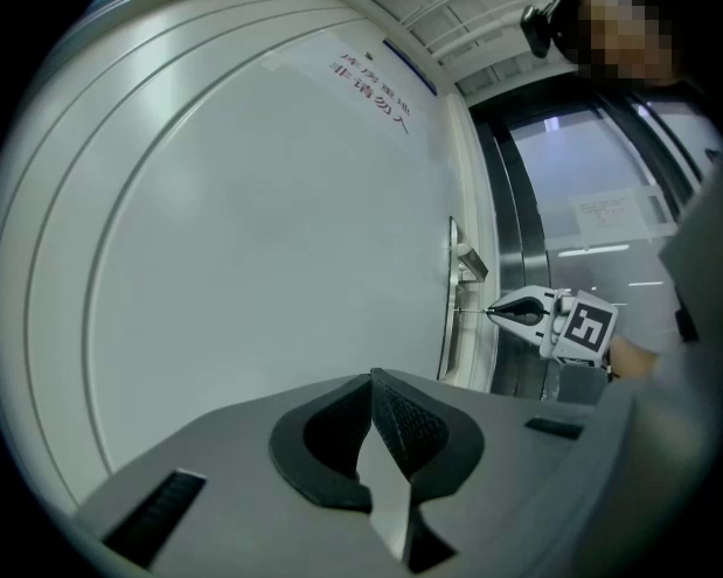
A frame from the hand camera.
### I'd like the distance from the camera to the spot at x=475, y=382.
Estimated at 32.9 cm.

### Which one is deeper in the image, the spot at x=474, y=192 or the spot at x=338, y=298?
It would be the spot at x=474, y=192.

### Of the spot at x=426, y=253 and the spot at x=208, y=318, which has the smaller depth?
The closer one is the spot at x=208, y=318.

### I want to know how far the spot at x=322, y=270 is from the camera.
The camera is 16.2 cm from the spot at x=322, y=270.

### How far into the scene is the spot at x=275, y=278, counting from the camera?
Roughly 13.5 cm.

